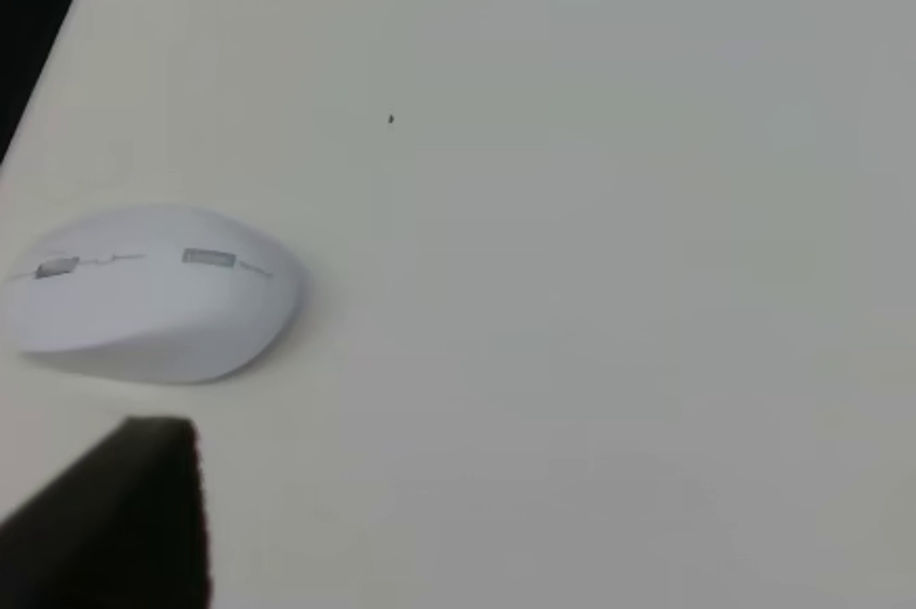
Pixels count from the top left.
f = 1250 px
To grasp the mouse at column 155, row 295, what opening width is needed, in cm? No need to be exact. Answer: 6
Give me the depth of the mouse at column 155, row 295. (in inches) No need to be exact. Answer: 15
